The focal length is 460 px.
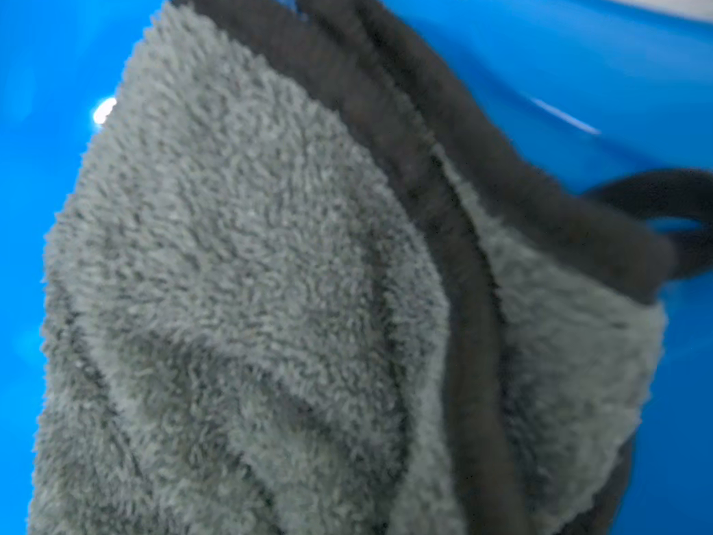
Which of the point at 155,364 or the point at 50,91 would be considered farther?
the point at 50,91

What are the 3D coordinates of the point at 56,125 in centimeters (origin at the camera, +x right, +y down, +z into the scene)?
(-8.1, -3.6, 11.9)

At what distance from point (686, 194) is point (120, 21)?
5.79 inches

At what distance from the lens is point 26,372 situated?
0.375 ft

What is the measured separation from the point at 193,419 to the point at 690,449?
0.385 feet

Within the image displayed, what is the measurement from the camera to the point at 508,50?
4.96 inches

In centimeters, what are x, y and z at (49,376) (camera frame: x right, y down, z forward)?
(-6.0, 2.0, 8.3)

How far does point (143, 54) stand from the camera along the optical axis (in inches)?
3.25

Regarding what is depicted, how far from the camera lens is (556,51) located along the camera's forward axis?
0.415ft

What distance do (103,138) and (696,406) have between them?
5.65 inches

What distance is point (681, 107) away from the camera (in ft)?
0.413

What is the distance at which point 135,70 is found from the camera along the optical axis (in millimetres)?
82

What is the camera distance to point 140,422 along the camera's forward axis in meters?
0.078

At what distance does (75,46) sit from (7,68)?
0.067 ft

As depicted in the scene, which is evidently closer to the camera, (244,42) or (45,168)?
(244,42)

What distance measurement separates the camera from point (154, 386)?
78 mm

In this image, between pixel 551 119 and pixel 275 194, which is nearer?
pixel 275 194
